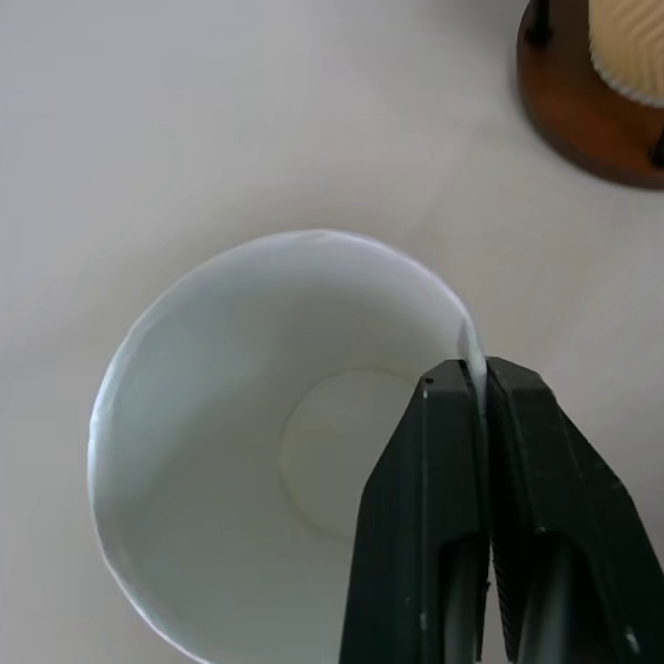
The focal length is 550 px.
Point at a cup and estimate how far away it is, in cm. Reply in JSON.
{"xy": [255, 393], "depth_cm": 13.8}
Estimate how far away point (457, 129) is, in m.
0.21
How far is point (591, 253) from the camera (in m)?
0.19
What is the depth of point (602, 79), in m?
0.20
